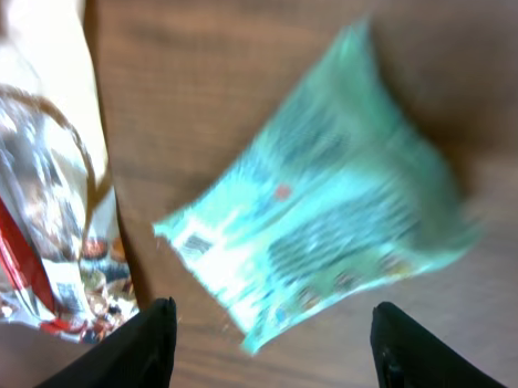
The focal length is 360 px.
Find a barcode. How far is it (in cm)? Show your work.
Position in the image: (70, 299)
Edges: (61, 283), (78, 310)
Size in pixels = sqrt((78 - 61)^2 + (310 - 283)^2) = 32 px
True size: about 1.9 cm
Depth = focal length * true size / size in pixels = 360 * 1.9 / 32 = 21.4 cm
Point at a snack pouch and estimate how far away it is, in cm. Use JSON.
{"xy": [12, 100], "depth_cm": 16.8}
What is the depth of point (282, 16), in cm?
12.9
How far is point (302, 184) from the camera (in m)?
0.117
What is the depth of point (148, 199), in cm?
19.0
